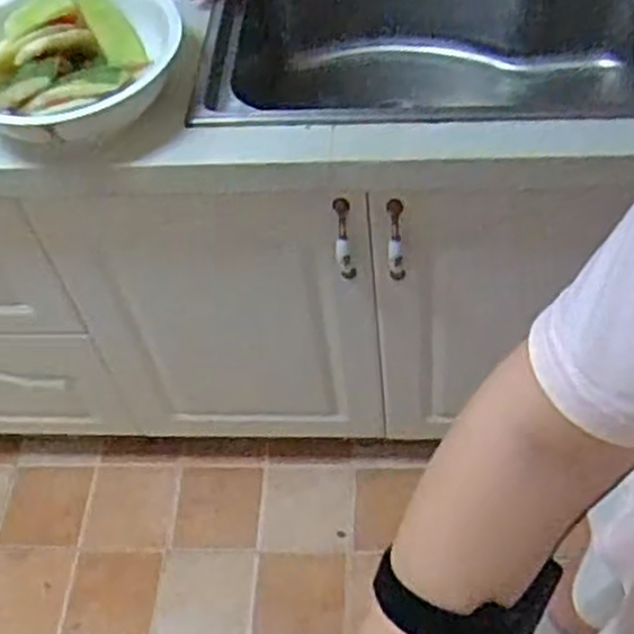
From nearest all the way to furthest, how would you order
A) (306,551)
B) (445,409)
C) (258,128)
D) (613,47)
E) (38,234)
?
(258,128)
(38,234)
(613,47)
(445,409)
(306,551)

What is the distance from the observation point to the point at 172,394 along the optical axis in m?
1.29

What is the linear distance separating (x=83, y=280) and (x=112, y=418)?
1.117ft

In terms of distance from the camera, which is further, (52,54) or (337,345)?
(337,345)

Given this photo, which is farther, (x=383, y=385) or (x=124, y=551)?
(x=124, y=551)

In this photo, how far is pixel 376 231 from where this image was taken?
3.097ft

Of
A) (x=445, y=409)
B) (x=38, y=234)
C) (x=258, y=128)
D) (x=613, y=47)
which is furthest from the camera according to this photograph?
(x=445, y=409)

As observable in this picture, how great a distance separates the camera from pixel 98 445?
149.8cm

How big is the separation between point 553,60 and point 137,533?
946mm

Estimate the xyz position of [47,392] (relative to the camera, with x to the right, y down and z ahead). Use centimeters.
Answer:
(-40.0, 11.2, 130.7)

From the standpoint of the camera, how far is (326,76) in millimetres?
1160

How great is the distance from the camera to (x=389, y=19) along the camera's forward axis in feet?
3.74

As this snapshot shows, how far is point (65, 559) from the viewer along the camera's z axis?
1382mm

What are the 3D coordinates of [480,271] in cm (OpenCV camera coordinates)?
(18.7, -5.2, 98.6)

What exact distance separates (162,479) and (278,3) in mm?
769

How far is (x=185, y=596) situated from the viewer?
1.34 meters

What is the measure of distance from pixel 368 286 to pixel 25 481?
768 mm

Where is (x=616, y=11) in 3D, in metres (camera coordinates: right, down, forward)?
(0.390, -0.397, 1.098)

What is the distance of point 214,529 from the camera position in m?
1.40

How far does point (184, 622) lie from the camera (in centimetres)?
132.4

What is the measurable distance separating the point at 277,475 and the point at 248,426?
5.16 inches

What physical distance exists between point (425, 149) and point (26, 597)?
0.96 metres

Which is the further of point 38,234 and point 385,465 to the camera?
point 385,465
